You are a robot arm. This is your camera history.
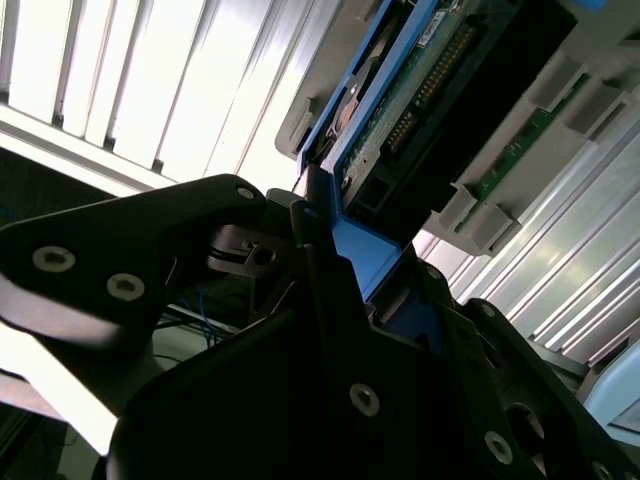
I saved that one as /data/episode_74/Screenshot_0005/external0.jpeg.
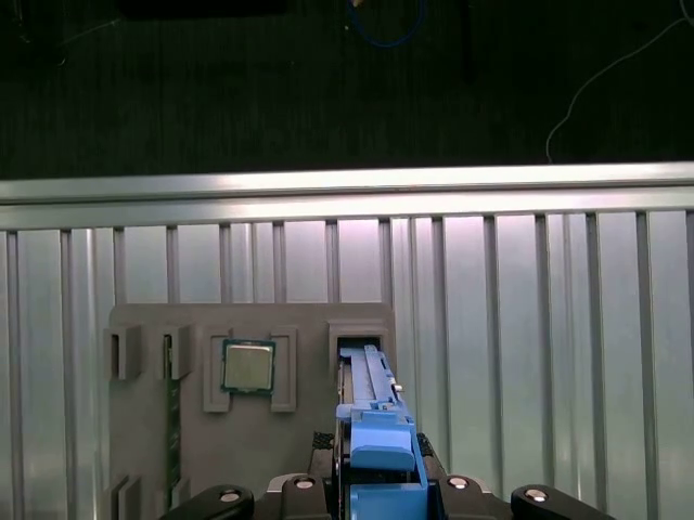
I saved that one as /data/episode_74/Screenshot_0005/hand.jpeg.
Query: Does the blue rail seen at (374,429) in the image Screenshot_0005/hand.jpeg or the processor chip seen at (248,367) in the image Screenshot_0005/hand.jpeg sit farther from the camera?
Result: processor chip
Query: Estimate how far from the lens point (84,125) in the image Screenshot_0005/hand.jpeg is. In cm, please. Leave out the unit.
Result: 111.4
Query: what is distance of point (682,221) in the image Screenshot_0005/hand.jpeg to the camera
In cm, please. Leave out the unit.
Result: 32.7
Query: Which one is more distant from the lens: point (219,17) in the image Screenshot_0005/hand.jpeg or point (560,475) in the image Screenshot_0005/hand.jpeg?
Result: point (219,17) in the image Screenshot_0005/hand.jpeg
